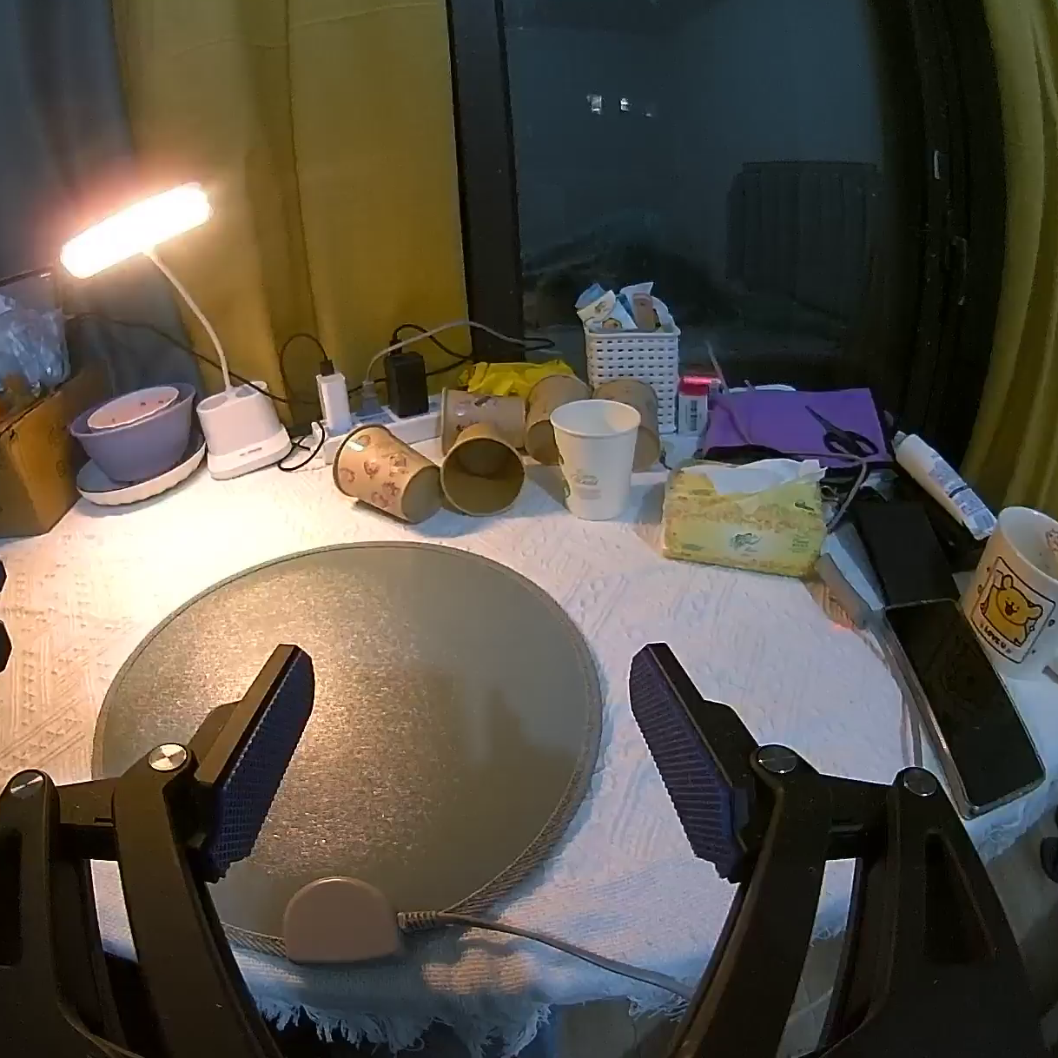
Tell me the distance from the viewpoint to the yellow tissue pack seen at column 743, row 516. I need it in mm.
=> That's 338 mm.
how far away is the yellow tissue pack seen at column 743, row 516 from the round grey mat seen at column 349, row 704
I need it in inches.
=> Roughly 11.2 in.
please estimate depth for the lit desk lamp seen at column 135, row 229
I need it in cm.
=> The lit desk lamp seen at column 135, row 229 sits about 36.5 cm away.
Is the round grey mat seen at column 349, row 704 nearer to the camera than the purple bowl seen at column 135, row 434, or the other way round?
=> The round grey mat is closer to the camera.
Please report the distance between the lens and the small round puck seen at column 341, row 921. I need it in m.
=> Somewhere near 0.168 m.
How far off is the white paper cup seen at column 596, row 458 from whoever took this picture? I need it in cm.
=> The white paper cup seen at column 596, row 458 sits about 40.3 cm away.
